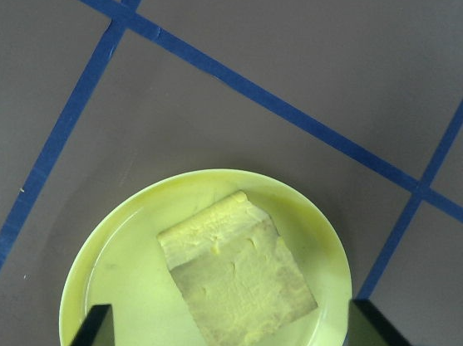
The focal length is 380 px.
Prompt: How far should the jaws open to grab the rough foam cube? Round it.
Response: ~6 centimetres

